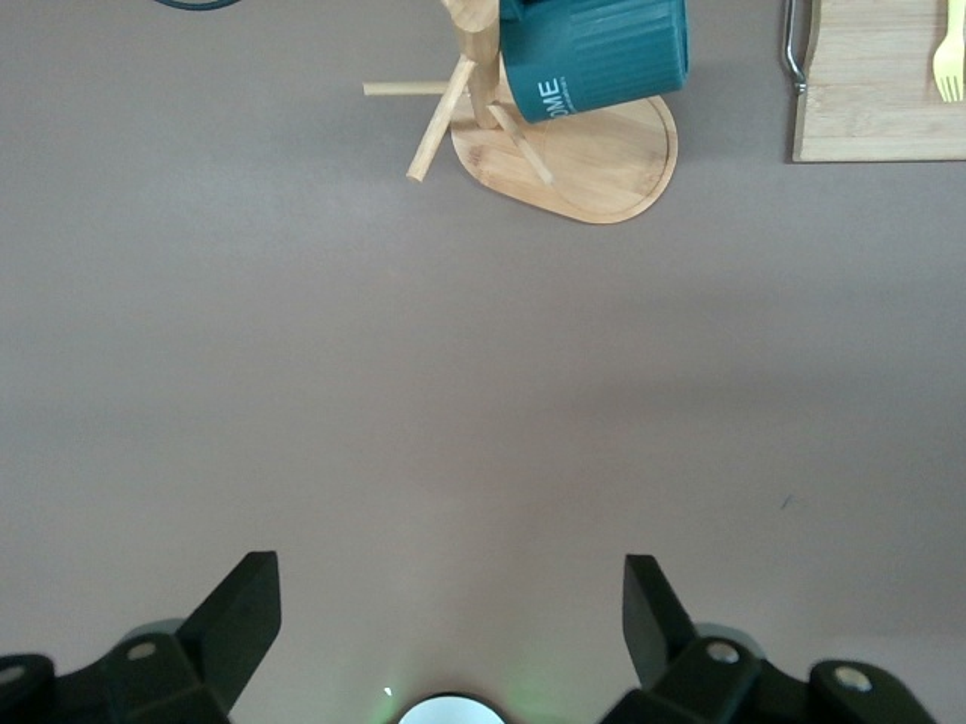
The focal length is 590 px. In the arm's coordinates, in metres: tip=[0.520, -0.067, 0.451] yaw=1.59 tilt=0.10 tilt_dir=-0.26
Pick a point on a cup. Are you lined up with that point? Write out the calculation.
Cup: at (598, 55)
Going straight down, the gripper lands at: (490, 345)
Offset right in the image ≈ 0.070 m
Offset up in the image ≈ 0.202 m
Image right, in the arm's axes = (cos(yaw), sin(yaw)) = (cos(1.59), sin(1.59)) = (-0.019, 1.000)
Image up, in the arm's axes = (-sin(yaw), cos(yaw)) = (-1.000, -0.019)
Move = offset right * image right + offset up * image up = 0.070 * (-0.019, 1.000) + 0.202 * (-1.000, -0.019) = (-0.203, 0.066) m
New position = tip + move = (0.520, -0.067) + (-0.203, 0.066) = (0.317, -0.001) m
Distance to move = sqrt((-0.203)^2 + 0.066^2) = 0.213 m
Lined up (within 0.02 m)? 0.213 >= 0.02, so no
